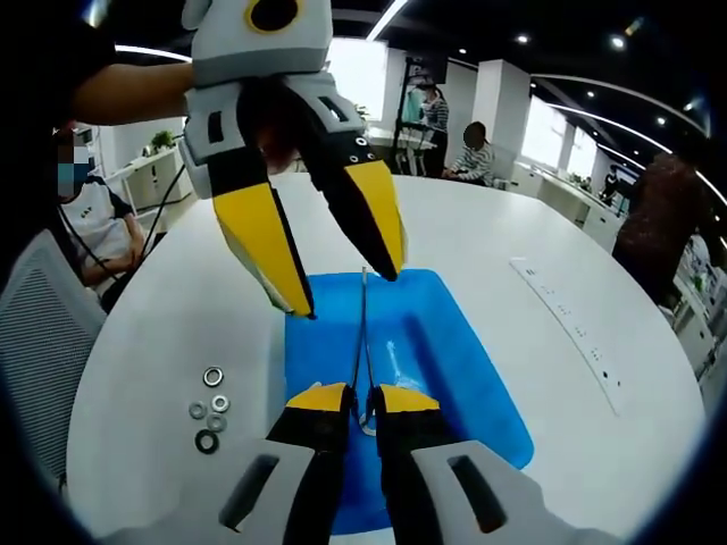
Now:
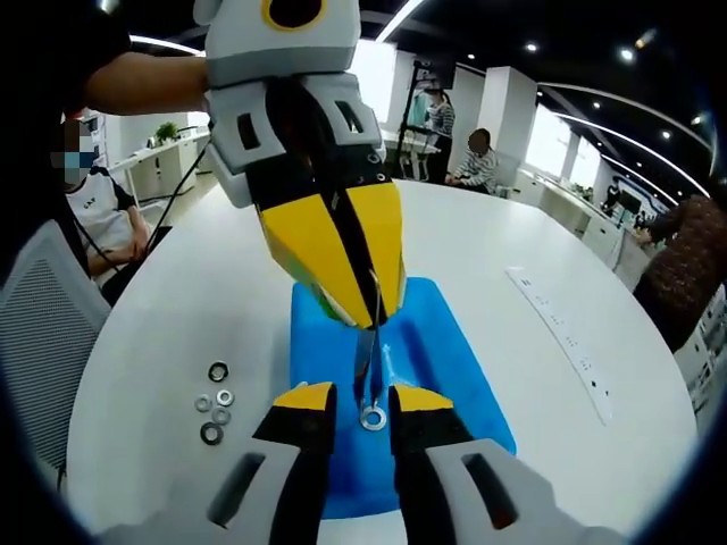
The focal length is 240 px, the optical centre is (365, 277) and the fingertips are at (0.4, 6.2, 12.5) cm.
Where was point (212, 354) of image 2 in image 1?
[208, 359]
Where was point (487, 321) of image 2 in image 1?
[494, 313]
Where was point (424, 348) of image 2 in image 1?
[429, 343]
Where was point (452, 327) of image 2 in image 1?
[459, 320]
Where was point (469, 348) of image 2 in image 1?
[479, 341]
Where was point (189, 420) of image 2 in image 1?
[185, 427]
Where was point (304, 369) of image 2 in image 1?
[300, 371]
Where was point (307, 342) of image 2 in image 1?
[302, 342]
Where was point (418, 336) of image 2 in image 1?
[423, 331]
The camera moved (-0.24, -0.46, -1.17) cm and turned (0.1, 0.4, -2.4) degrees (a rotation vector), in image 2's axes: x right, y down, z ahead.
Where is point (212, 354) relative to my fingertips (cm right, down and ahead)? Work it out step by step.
Same point in image 1: (208, 359)
Lens distortion: too large to triangulate
Estimated depth: about 17.3 cm
Right of the camera: about -13.4 cm
Down from the camera: about 6.8 cm
From the fingertips = (right, down, depth) - fingertips = (-13.4, 6.8, 17.3) - (0.4, 6.2, 12.5) = (-13.8, 0.6, 4.8) cm
Between the fingers? no
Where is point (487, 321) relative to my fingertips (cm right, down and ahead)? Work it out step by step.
Same point in image 1: (494, 313)
Lens distortion: too large to triangulate
Estimated depth: about 25.1 cm
Right of the camera: about 14.3 cm
Down from the camera: about 5.2 cm
From the fingertips = (right, down, depth) - fingertips = (14.3, 5.2, 25.1) - (0.4, 6.2, 12.5) = (13.9, -1.0, 12.6) cm
Between the fingers? no
